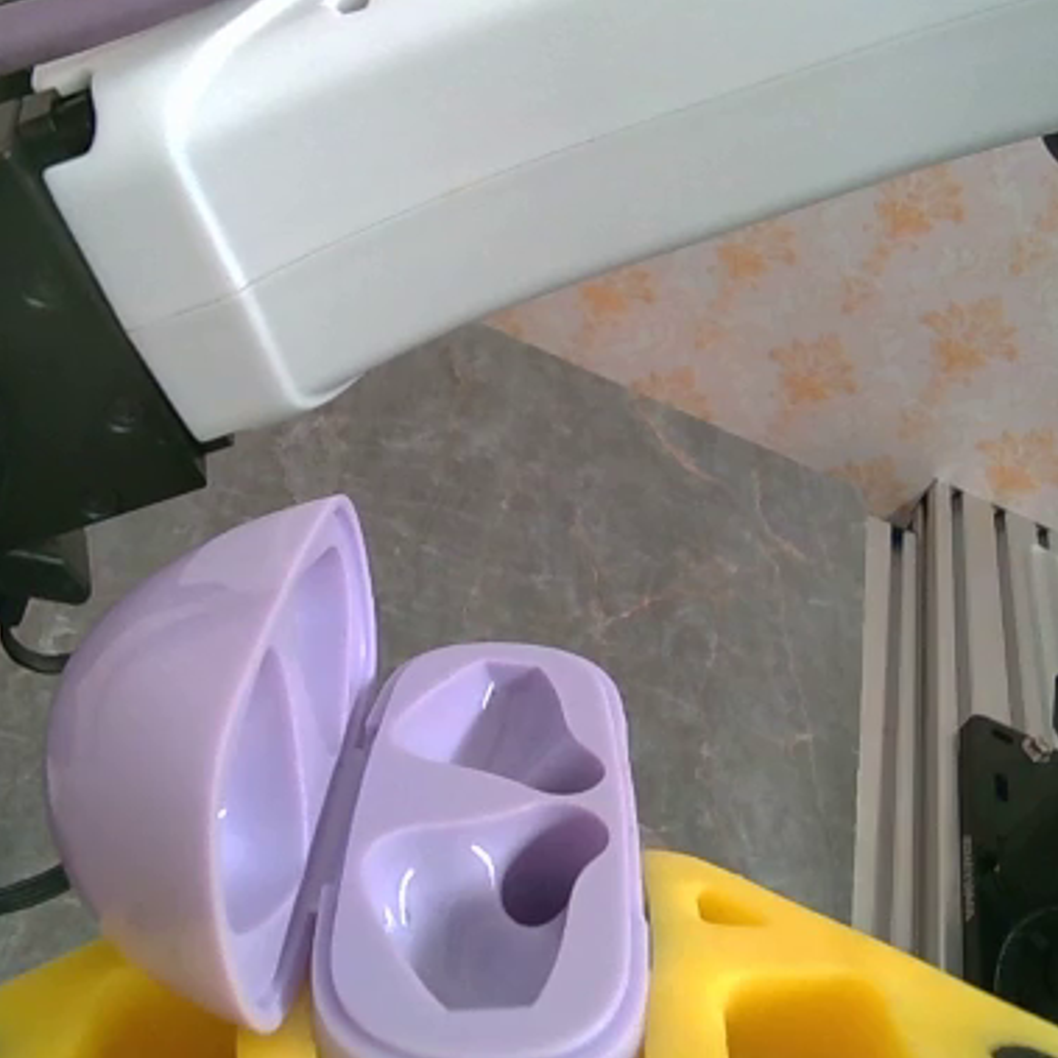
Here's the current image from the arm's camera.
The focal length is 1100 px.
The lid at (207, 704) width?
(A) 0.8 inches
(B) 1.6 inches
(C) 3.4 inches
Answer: (A) 0.8 inches
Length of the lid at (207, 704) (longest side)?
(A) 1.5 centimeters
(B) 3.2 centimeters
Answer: (B) 3.2 centimeters
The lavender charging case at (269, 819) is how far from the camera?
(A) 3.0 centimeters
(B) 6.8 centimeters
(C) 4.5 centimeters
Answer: (B) 6.8 centimeters
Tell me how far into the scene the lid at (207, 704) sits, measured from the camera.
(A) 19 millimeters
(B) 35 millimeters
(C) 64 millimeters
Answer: (C) 64 millimeters
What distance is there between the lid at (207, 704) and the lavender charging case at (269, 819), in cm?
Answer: 0.9 centimeters
